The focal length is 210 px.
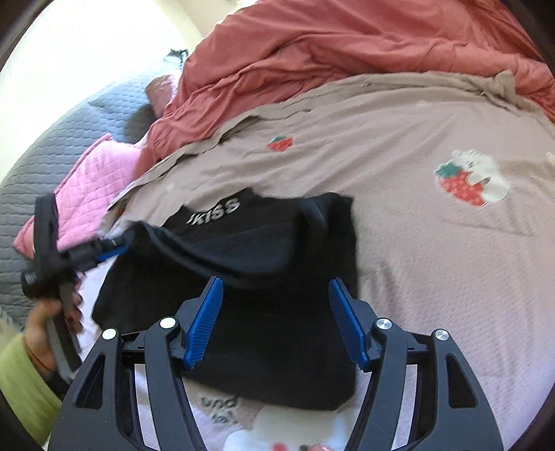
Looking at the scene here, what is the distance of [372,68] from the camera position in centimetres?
33.8

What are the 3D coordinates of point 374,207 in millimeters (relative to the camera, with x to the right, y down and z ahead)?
(101, -21, 199)

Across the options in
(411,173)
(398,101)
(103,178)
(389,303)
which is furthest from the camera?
(103,178)

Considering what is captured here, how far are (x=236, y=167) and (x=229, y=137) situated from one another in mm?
174

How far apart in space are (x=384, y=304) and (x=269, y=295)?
9.2cm

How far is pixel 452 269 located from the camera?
123 mm

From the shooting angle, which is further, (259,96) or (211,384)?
(259,96)

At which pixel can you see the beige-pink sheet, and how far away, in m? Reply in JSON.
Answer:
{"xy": [416, 243], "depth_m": 0.154}

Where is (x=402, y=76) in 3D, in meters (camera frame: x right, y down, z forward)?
(0.250, -0.298, 0.280)

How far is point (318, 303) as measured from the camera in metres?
0.15

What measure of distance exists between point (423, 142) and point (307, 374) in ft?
0.96

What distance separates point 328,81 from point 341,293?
533mm

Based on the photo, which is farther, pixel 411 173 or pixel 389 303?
pixel 411 173

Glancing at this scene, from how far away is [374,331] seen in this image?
70 mm

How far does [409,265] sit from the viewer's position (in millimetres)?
146

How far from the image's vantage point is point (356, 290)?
156 mm

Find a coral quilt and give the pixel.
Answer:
[329, 45]

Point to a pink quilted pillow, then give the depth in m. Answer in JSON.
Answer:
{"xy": [101, 170], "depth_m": 0.625}

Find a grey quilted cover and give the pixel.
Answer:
(52, 145)

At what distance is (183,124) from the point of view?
0.53m

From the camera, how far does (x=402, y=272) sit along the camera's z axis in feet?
0.48
